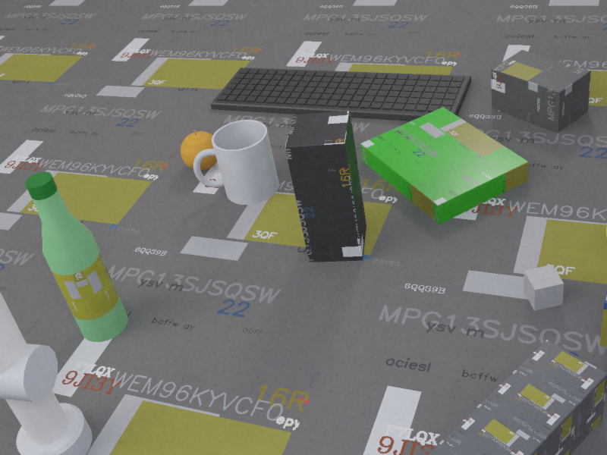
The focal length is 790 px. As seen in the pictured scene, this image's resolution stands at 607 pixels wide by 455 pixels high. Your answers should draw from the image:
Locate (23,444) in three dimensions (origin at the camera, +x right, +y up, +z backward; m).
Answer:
(-0.297, -0.230, -0.836)

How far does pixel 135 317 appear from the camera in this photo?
1.013m

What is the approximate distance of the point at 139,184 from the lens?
125.2 cm

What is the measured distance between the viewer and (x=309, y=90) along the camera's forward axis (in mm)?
1363

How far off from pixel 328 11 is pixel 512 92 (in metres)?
0.571

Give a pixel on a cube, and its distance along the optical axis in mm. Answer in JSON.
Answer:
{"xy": [543, 287], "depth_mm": 891}

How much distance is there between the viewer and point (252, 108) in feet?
4.478

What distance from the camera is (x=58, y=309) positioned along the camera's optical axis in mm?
1050

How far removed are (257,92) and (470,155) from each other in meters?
0.441

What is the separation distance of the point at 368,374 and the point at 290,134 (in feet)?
0.974

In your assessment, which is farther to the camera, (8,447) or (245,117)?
(245,117)

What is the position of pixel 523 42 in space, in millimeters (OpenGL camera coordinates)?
(394, 331, -1408)

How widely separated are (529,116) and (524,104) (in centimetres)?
2.0

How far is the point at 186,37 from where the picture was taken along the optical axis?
1.660m

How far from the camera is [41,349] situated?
0.779 metres

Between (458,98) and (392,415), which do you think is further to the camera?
(458,98)

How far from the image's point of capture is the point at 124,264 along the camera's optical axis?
110.1 centimetres

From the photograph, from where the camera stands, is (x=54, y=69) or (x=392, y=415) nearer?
(x=392, y=415)
